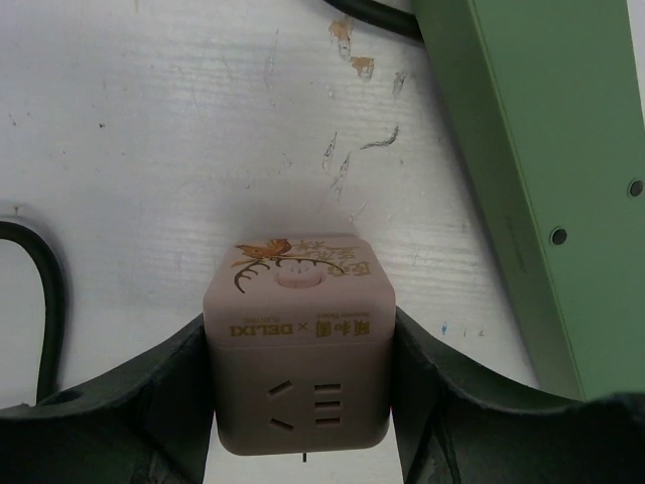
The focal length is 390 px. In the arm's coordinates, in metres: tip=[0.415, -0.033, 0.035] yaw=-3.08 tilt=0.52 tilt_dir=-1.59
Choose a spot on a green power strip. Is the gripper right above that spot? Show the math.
Green power strip: pixel (536, 76)
Where the gripper would land: (307, 310)
Offset right in the image ~ 0.064 m
Offset up in the image ~ 0.080 m
Image right, in the arm's axes = (cos(yaw), sin(yaw)) = (cos(-3.08), sin(-3.08)) = (-0.998, -0.062)
Image up, in the arm's axes = (-sin(yaw), cos(yaw)) = (0.062, -0.998)
Move = offset right * image right + offset up * image up = 0.064 * (-0.998, -0.062) + 0.080 * (0.062, -0.998) = (-0.059, -0.084) m
Goal = tip + move = (0.415, -0.033) + (-0.059, -0.084) = (0.356, -0.117) m
Distance to move = sqrt((-0.059)**2 + (-0.084)**2) = 0.103 m
Lined up (within 0.02 m)? 0.103 >= 0.02, so no
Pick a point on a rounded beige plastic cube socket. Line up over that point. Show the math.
Rounded beige plastic cube socket: pixel (298, 310)
Where the gripper would land: (307, 310)
Offset right in the image ~ -0.002 m
Offset up in the image ~ 0.019 m
Image right, in the arm's axes = (cos(yaw), sin(yaw)) = (cos(-3.08), sin(-3.08)) = (-0.998, -0.062)
Image up, in the arm's axes = (-sin(yaw), cos(yaw)) = (0.062, -0.998)
Move = offset right * image right + offset up * image up = -0.002 * (-0.998, -0.062) + 0.019 * (0.062, -0.998) = (0.003, -0.019) m
Goal = tip + move = (0.415, -0.033) + (0.003, -0.019) = (0.418, -0.052) m
Distance to move = sqrt(0.003**2 + (-0.019)**2) = 0.019 m
Lined up to begin with (within 0.02 m)? 0.019 < 0.02, so yes
